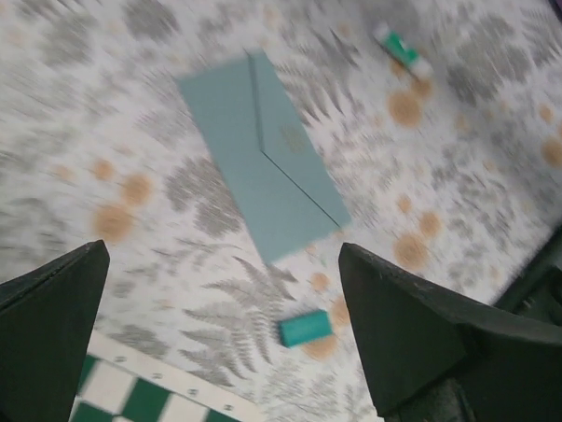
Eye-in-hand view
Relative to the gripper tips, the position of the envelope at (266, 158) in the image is higher.
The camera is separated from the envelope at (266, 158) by 43.4 centimeters.
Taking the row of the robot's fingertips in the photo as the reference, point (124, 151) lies above it.
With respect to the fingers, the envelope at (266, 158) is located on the right.
